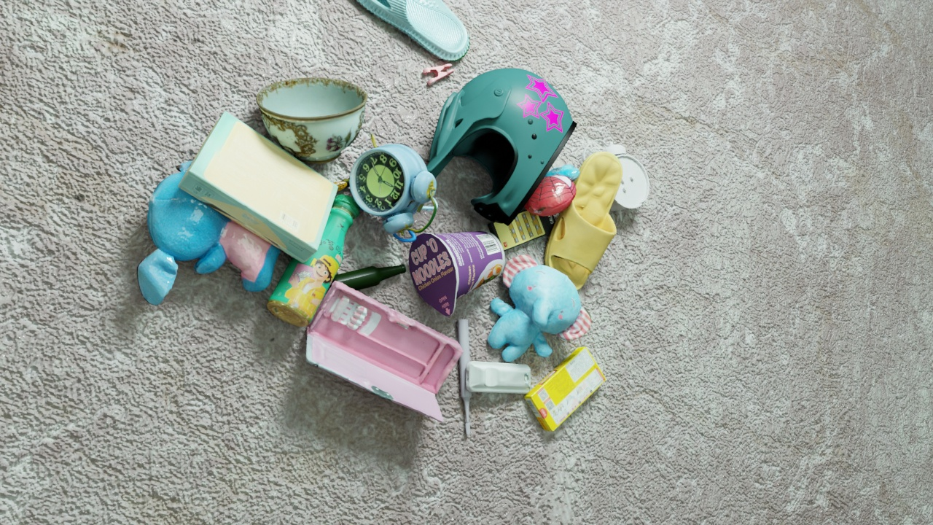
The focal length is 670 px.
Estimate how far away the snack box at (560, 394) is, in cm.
118.6
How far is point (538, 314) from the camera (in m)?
1.081
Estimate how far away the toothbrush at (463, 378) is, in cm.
110.4
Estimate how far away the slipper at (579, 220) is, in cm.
120.2
